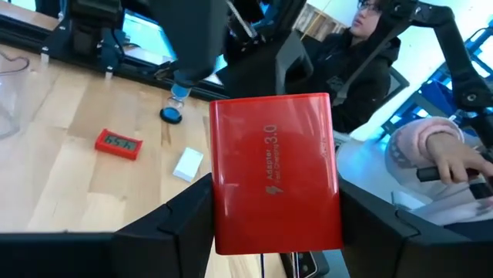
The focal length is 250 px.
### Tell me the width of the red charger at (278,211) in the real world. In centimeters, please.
roughly 4 cm

